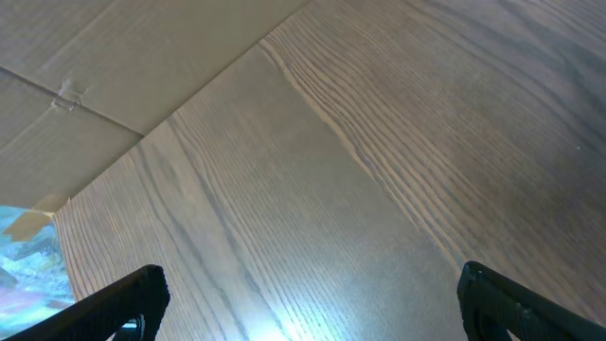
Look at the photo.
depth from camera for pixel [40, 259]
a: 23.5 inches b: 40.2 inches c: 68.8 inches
a
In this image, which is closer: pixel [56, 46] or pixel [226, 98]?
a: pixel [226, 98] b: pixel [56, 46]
b
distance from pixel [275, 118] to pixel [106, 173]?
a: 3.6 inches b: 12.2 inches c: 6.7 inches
b
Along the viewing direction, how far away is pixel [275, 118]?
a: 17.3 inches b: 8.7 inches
a
